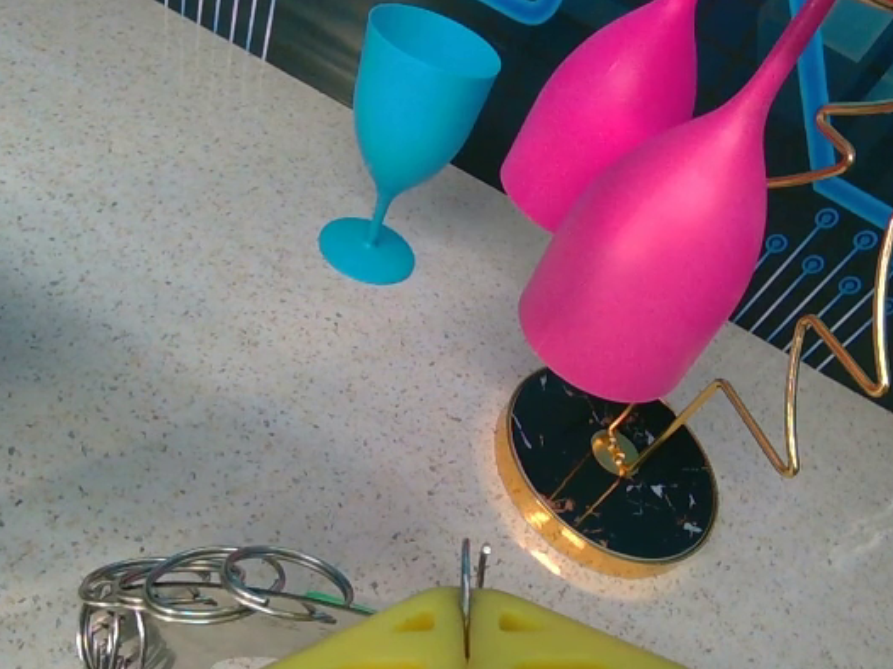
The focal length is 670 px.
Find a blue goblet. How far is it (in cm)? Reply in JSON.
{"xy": [428, 72], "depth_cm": 36.5}
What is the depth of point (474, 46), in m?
0.42
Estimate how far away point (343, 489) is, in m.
0.37
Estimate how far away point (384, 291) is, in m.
0.49
